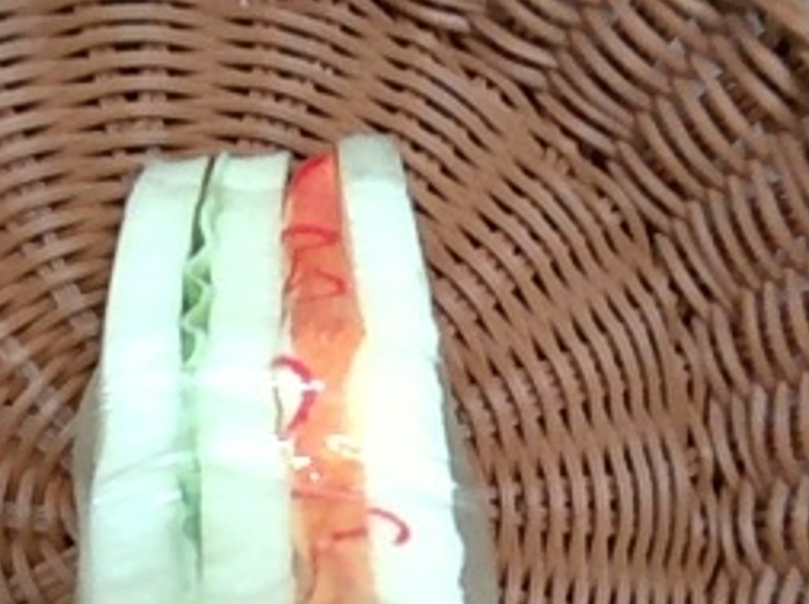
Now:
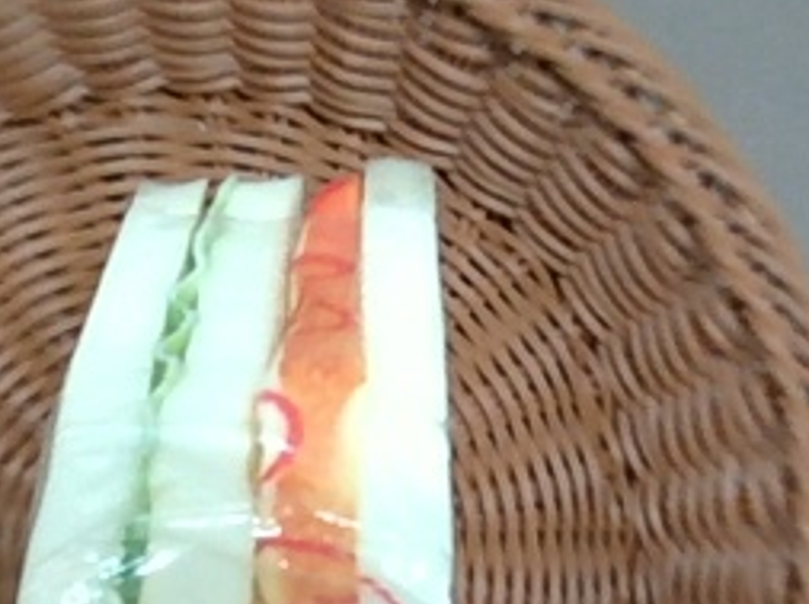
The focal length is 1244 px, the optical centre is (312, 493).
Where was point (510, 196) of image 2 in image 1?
[612, 125]
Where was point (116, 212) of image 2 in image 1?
[126, 94]
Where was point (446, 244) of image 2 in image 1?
[528, 178]
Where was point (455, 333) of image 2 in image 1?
[531, 287]
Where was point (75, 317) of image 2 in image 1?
[62, 216]
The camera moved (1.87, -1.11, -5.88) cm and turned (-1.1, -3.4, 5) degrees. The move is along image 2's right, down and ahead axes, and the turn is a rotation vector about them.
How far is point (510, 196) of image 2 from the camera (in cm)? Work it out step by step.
In image 1: (612, 125)
Lens distortion: small
Corrected for the turn = (612, 125) rotated by (1.1, 3.4, -5) degrees = (658, 64)
Disparity in x = 658 - 510 = 148 px
Pixels from centre = 658 - 312 = 346 px
Depth = (focal length * move right - pixels from centre * move ahead) / disparity = (1244 * 1.87 - 346 * (-5.88)) / 148 = (2326.28 - (-2034.48)) / 148 = 4360.76 / 148 = 29.5 cm
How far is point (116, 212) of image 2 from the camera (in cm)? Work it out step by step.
In image 1: (126, 94)
Lens distortion: small
Corrected for the turn = (126, 94) rotated by (1.1, 3.4, -5) degrees = (165, 85)
Disparity in y = 85 - 212 = -127 px
Pixels from centre = 85 - 493 = -408 px
Depth = (focal length * move down - pixels from centre * move ahead) / disparity = (1244 * (-1.11) - (-408) * (-5.88)) / (-127) = (-1380.84 - 2399.04) / (-127) = -3779.88 / (-127) = 29.8 cm
